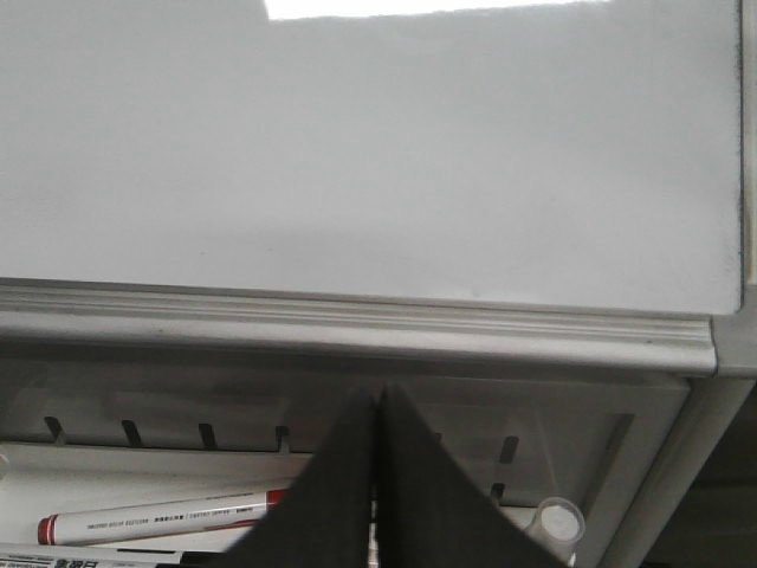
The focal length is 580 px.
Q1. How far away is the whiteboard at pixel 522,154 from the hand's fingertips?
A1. 11.8 centimeters.

